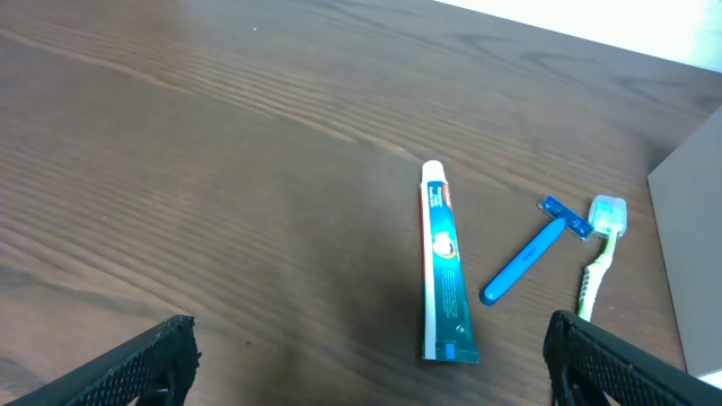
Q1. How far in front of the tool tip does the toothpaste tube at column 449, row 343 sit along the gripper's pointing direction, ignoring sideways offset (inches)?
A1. 3.2 inches

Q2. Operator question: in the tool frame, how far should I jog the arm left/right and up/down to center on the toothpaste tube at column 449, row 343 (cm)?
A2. Right: 5.0 centimeters; down: 9.1 centimeters

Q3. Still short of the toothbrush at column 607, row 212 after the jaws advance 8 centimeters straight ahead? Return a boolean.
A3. True

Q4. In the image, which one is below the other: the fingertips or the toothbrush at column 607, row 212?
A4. The fingertips

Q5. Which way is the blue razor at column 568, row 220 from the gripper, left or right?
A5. Right

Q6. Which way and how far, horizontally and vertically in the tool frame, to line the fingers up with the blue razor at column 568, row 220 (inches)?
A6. Right: 6.2 inches; down: 2.4 inches

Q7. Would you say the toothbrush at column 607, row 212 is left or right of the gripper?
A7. Right

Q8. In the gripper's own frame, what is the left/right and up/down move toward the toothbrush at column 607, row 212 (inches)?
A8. Right: 7.4 inches; down: 2.3 inches

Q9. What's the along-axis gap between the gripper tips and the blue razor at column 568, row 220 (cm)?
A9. 17.4 centimeters

